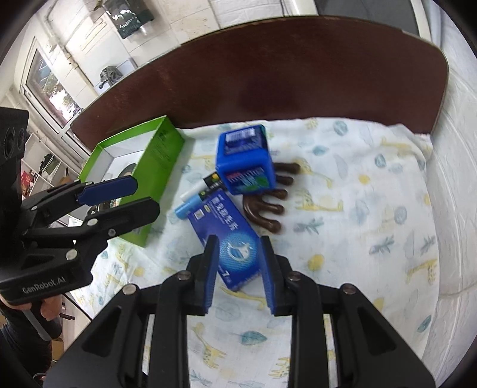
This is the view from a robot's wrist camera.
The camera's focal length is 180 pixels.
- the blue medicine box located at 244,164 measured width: 2 in
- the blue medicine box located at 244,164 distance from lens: 7 in
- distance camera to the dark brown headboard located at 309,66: 6 in
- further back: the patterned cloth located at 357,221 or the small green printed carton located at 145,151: the small green printed carton
